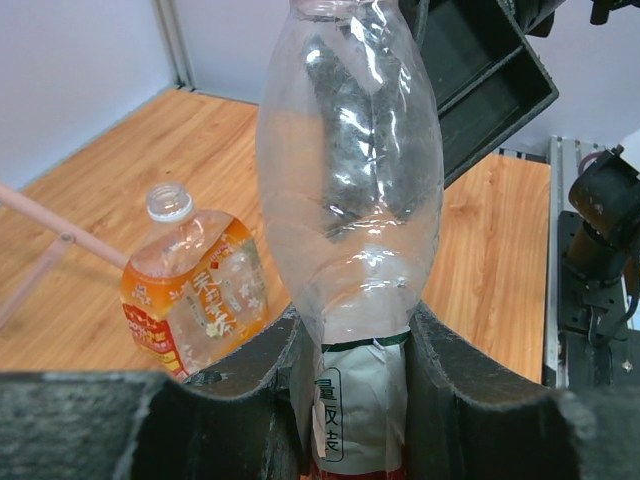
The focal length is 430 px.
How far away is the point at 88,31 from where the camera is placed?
27.94 inches

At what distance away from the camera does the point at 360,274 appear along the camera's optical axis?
0.101 meters

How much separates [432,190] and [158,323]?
276 mm

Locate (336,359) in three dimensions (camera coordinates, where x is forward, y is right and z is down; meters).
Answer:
(0.098, 0.004, 0.027)

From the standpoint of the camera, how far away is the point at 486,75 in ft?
0.518

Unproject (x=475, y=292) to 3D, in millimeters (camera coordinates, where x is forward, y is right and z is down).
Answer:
(479, 178, 60)

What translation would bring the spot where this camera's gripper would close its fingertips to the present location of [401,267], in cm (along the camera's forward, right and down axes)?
(-4.4, 0.6, -1.2)

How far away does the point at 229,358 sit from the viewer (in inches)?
3.49

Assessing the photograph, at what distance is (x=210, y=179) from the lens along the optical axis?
648 millimetres

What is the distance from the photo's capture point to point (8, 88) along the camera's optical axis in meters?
0.623

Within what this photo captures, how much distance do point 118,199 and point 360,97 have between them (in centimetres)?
59.2

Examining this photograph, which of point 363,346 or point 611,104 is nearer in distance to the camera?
point 363,346

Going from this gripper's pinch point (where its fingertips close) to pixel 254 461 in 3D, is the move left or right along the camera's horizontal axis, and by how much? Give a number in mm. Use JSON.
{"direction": "left", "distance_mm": 23}

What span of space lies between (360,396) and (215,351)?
315mm

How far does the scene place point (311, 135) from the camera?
4.05 inches

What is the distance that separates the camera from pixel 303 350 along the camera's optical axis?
94mm

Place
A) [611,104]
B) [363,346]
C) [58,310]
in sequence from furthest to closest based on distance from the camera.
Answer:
[611,104] > [58,310] > [363,346]

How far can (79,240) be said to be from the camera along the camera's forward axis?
38.2 centimetres

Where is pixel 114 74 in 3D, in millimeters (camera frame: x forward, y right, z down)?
(772, -347, -281)

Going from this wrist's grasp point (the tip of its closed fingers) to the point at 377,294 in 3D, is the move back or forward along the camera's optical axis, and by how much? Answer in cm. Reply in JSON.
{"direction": "back", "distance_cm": 4.8}

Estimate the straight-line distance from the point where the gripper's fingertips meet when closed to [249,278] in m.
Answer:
0.272

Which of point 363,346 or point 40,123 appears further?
point 40,123

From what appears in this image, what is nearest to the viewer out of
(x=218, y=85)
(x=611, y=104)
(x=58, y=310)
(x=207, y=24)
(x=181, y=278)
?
(x=181, y=278)

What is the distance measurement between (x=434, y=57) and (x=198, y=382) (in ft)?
0.460

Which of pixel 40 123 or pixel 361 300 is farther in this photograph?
pixel 40 123

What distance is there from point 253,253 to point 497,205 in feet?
1.202

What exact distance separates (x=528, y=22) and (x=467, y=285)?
13.00 inches
